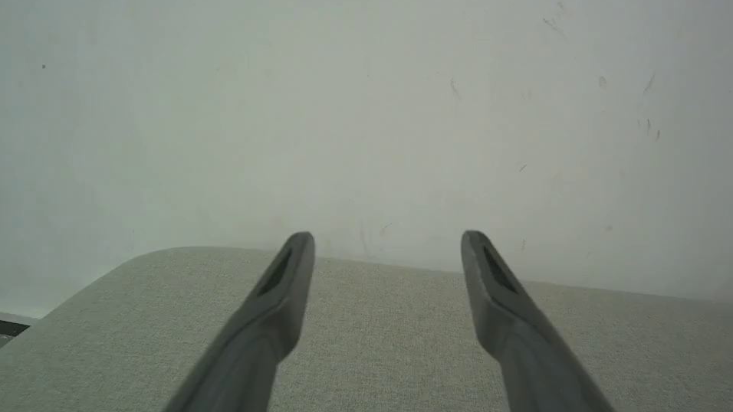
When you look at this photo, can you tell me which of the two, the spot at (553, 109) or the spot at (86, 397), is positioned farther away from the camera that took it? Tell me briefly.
The spot at (553, 109) is more distant.
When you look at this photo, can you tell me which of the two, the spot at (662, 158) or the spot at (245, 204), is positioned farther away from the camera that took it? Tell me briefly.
The spot at (245, 204) is more distant.
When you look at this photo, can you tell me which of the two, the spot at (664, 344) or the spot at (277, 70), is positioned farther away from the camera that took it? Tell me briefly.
The spot at (277, 70) is more distant.
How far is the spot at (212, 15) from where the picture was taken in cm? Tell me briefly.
53.2 centimetres.
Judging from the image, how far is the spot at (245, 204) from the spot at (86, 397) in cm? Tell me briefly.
37.8 centimetres
